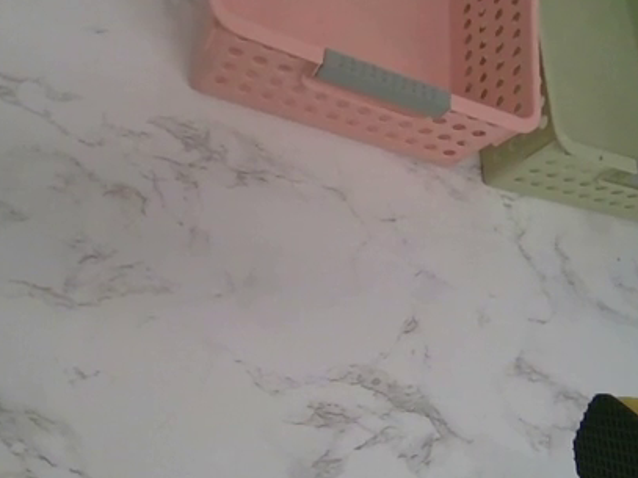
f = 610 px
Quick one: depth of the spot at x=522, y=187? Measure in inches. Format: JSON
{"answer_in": 17.9}
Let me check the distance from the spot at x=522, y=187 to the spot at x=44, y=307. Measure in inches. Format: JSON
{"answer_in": 13.1}
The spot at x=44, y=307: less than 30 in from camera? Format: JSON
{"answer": true}
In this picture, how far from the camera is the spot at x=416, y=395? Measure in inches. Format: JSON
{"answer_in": 14.7}
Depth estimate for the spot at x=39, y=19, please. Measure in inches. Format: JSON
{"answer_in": 13.8}
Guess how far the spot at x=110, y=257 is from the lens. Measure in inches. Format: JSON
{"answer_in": 12.7}
